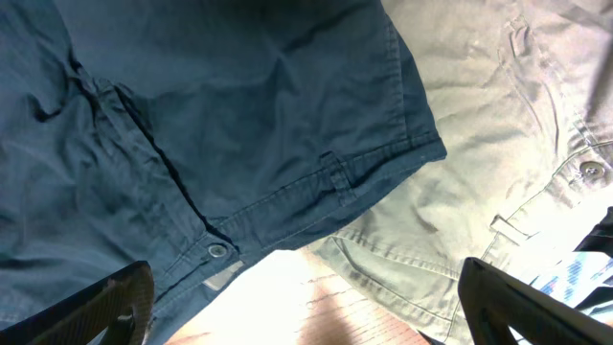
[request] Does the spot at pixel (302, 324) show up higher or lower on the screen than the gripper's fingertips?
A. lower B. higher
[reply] A. lower
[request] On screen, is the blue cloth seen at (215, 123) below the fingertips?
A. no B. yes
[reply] A. no
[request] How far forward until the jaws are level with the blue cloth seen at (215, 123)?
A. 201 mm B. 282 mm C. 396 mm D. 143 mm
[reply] D. 143 mm
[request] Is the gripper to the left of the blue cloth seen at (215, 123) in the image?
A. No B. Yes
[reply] A. No
